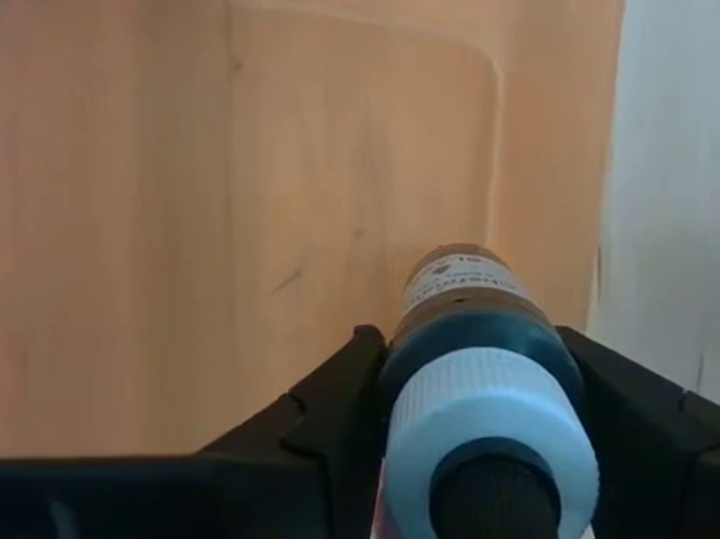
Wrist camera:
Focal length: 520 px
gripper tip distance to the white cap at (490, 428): 4.3 cm
